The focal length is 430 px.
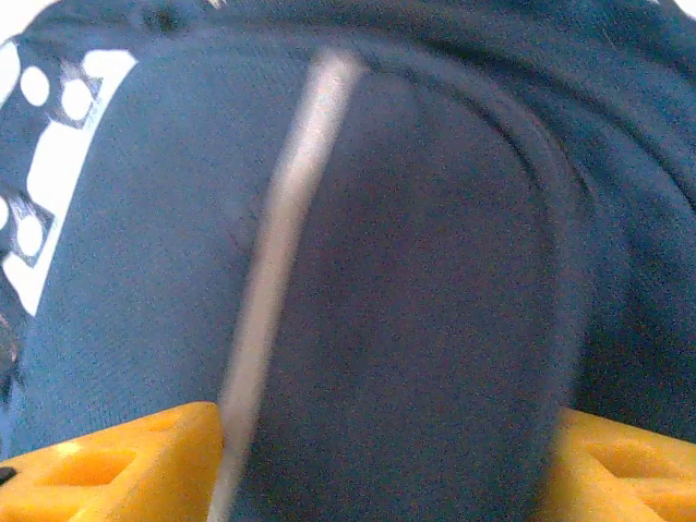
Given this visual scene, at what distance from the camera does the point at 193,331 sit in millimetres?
105

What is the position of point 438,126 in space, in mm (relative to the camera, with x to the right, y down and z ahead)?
(20, -29, 94)

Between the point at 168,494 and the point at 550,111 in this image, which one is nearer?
the point at 168,494

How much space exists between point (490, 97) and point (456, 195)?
0.02 metres

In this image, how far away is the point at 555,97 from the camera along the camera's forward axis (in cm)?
11.2

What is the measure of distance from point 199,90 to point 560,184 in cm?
9.6

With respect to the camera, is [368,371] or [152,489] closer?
[152,489]

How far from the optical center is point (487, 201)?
0.289 feet

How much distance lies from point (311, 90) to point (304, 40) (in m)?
0.01

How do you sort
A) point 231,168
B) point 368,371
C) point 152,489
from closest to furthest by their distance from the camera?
1. point 152,489
2. point 368,371
3. point 231,168

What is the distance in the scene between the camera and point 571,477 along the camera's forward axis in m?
0.06

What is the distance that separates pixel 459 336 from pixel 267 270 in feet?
0.15

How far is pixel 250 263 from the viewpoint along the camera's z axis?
0.10 meters

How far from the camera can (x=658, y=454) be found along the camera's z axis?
0.216 feet

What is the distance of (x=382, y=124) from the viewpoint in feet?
0.32

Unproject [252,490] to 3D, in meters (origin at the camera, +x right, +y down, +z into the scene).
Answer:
(-0.020, 0.049, 0.091)

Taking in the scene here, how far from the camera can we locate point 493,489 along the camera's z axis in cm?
7.5

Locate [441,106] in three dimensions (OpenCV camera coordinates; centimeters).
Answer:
(2.0, -3.4, 9.5)

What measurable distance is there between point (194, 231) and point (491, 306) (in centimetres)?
7.5

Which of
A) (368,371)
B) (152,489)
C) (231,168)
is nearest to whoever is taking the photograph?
(152,489)

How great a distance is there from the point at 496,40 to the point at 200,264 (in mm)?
99

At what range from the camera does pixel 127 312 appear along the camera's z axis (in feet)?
0.38
